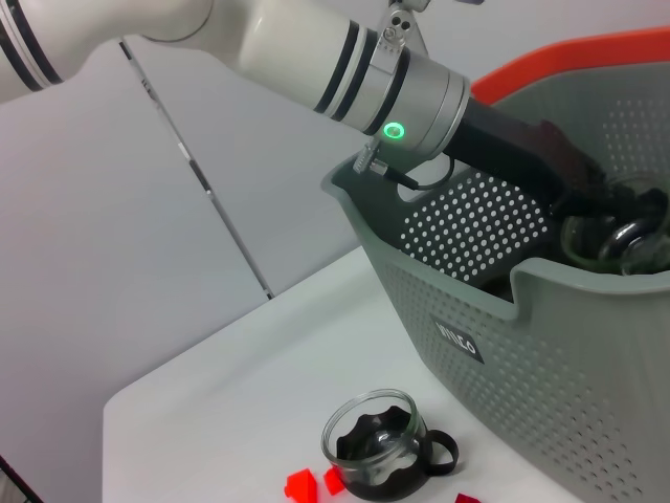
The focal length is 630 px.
Q1. how far between pixel (x=120, y=299) and pixel (x=460, y=279)
[inches] A rough figure will do. Format: JSON
A1. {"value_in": 16}

Q2. i need the depth for pixel (x=611, y=40)
[inches] A rough figure will do. Format: JSON
A2. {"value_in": 20}

Q3. I'd like the distance from the camera to pixel (x=98, y=350). [inches] A rough figure will do. Format: JSON
A3. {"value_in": 31}

Q4. In three-dimensional space, how far apart are pixel (x=264, y=242) and pixel (x=21, y=175) in inches? A rough figure will do. Format: JSON
A4. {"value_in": 11}

Q5. distance from camera to pixel (x=21, y=175) in inches? A rough figure will do. Format: JSON
A5. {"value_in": 27}

